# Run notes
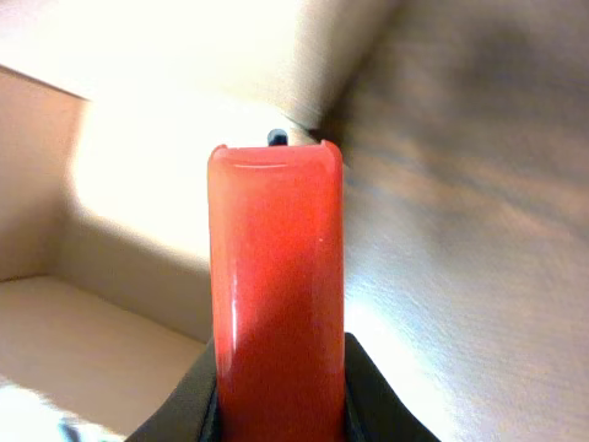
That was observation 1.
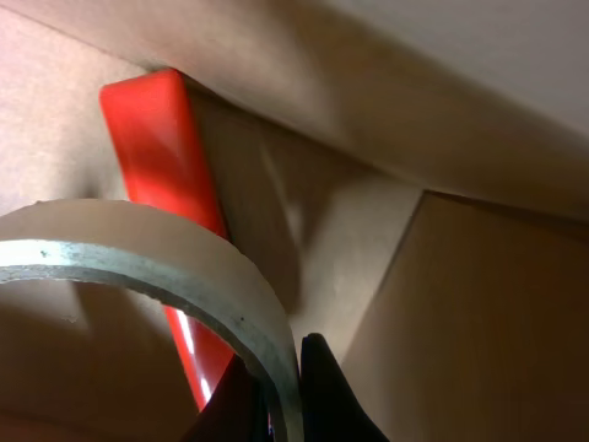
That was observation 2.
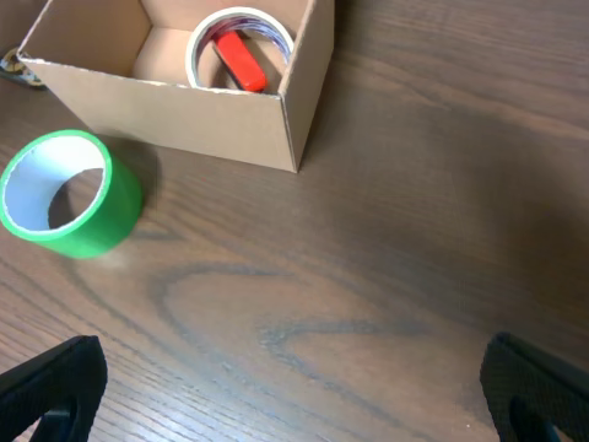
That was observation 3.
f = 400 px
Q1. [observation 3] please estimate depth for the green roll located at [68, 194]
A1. 34 cm from the camera.

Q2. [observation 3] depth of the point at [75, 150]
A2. Approximately 32 cm.

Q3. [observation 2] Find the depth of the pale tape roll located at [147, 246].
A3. I'd say 7 cm.

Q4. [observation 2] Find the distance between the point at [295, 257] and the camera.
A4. That's 15 cm.

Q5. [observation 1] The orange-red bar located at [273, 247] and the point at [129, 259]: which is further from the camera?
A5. The point at [129, 259] is farther.

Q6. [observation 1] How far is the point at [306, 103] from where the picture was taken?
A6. 24 cm, roughly.

